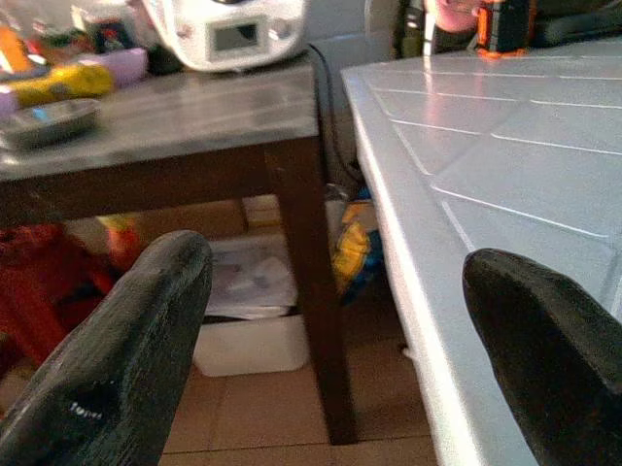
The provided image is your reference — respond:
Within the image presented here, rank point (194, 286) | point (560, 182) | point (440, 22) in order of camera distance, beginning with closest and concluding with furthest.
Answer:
point (194, 286) → point (560, 182) → point (440, 22)

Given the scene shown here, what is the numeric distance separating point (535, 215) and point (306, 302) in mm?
428

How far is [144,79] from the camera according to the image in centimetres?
90.8

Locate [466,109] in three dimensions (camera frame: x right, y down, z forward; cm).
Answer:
(15.0, -12.1, 38.3)

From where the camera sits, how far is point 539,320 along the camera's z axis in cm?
7.2

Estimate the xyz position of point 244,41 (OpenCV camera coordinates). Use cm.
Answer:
(-12.8, -36.3, 74.3)

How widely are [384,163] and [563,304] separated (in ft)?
0.77

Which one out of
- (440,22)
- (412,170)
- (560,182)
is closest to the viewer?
(560,182)

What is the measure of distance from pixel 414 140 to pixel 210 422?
855mm

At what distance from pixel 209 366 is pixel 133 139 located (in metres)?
0.68

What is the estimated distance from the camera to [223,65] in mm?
750

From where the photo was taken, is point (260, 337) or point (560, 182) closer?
point (560, 182)

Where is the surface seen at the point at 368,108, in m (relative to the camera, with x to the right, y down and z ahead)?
(0.063, -0.140, 0.442)

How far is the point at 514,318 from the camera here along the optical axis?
3.16 inches

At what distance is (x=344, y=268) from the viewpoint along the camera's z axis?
0.86 m

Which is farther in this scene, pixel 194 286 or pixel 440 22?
pixel 440 22

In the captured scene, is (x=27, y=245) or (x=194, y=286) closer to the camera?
(x=194, y=286)

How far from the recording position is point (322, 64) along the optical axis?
0.97 m

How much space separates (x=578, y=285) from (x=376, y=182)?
20.7cm

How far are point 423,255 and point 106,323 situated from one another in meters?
0.15

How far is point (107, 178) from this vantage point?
0.48 meters

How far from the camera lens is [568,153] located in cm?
26.2

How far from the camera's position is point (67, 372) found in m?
0.06
